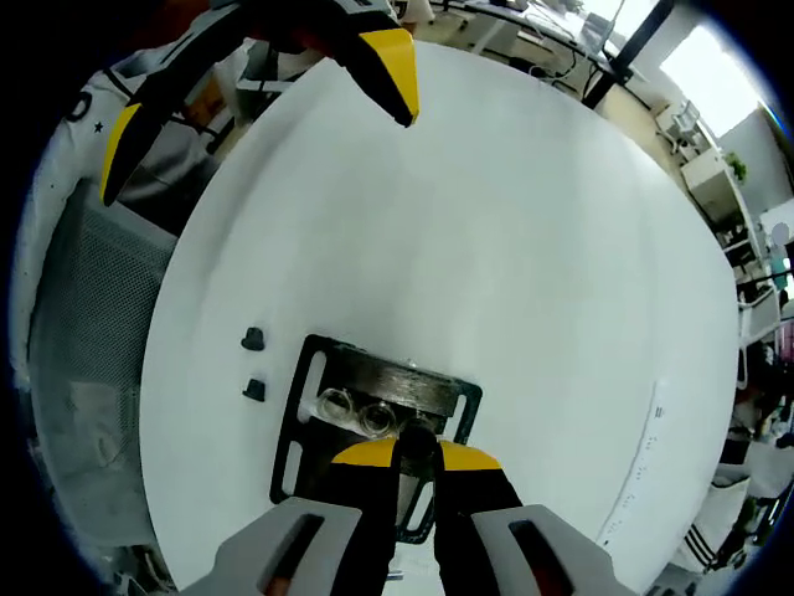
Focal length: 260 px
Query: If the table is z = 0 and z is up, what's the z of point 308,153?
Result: Roughly 0.0 cm.
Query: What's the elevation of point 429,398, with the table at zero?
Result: Roughly 4.5 cm.
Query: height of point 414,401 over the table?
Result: Roughly 4.6 cm.
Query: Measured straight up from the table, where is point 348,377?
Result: Roughly 4.5 cm.
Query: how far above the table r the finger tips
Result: Roughly 6.3 cm.
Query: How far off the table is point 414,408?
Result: Roughly 4.6 cm.
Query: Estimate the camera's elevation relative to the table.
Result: Roughly 19.5 cm.
